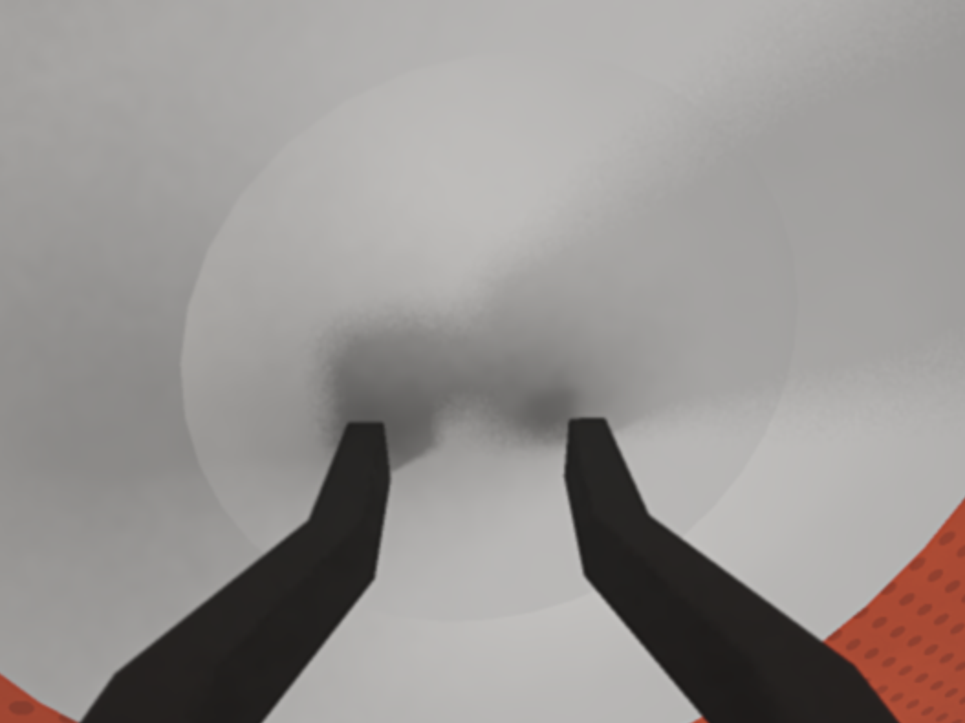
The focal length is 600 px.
Q: How far is it, along the gripper's heading, from the fingertips to the plate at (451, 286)? No need to be exact.
A: 1 centimeter
Q: In this picture, how far from the camera is the spot at (535, 489)?
A) 4 centimeters B) 13 centimeters C) 9 centimeters D) 6 centimeters
A: B
Q: Follow the gripper's pointing line: does it get within 1 centimeter of the spot at (535, 489)?
A) Yes B) No
A: B
